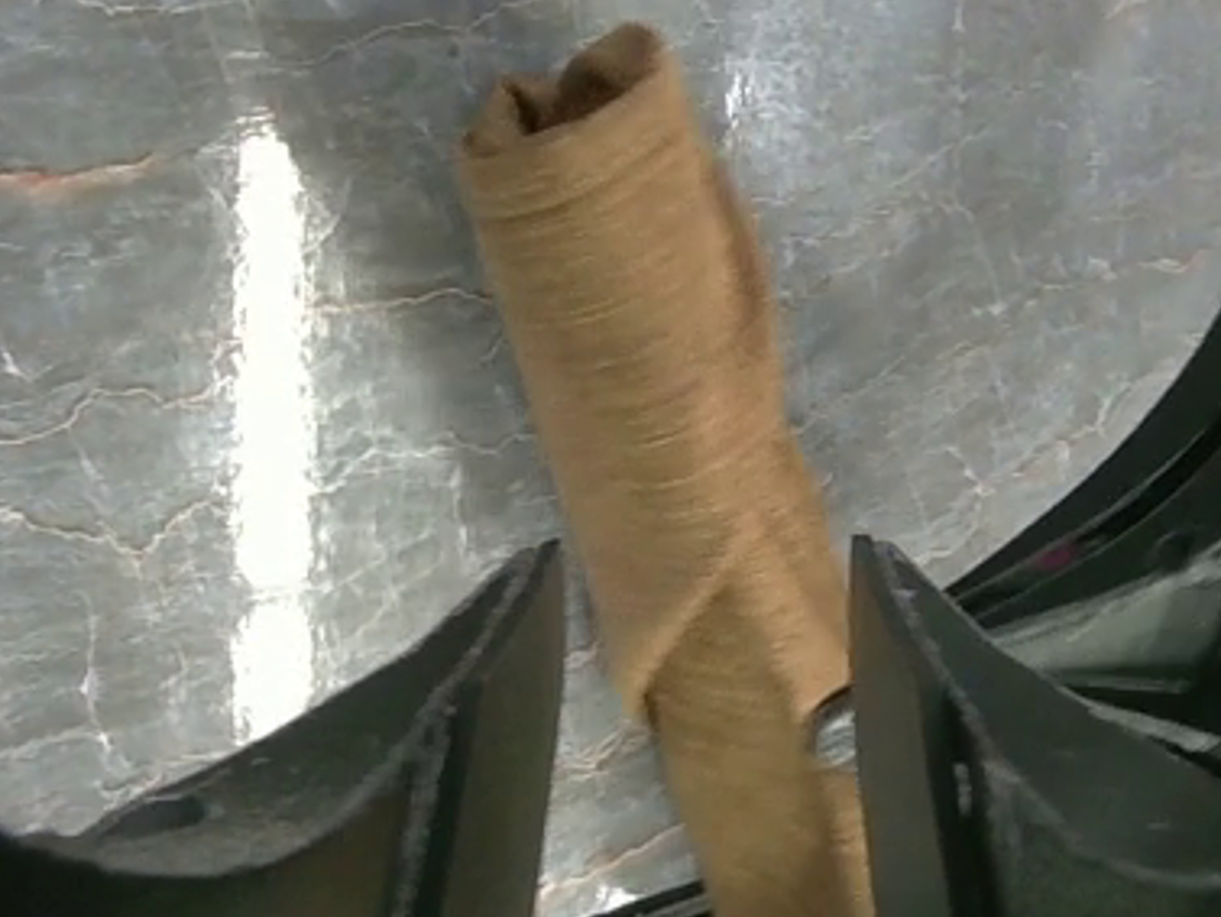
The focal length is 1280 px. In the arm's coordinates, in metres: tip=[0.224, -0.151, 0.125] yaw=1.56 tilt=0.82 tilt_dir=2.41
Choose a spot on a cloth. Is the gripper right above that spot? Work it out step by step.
Cloth: at (623, 264)
Spot straight below the gripper: (345, 364)
Offset right in the image ≈ 0.032 m
Offset up in the image ≈ 0.023 m
Image right, in the arm's axes = (cos(yaw), sin(yaw)) = (cos(1.56), sin(1.56)) = (0.011, 1.000)
Image up, in the arm's axes = (-sin(yaw), cos(yaw)) = (-1.000, 0.011)
Move = offset right × image right + offset up × image up = 0.032 × (0.011, 1.000) + 0.023 × (-1.000, 0.011) = (-0.023, 0.032) m
New position = tip + move = (0.224, -0.151) + (-0.023, 0.032) = (0.201, -0.119) m
Distance to move = √((-0.023)² + 0.032²) = 0.039 m
Lined up (within 0.02 m)? 0.039 ≥ 0.02, so no
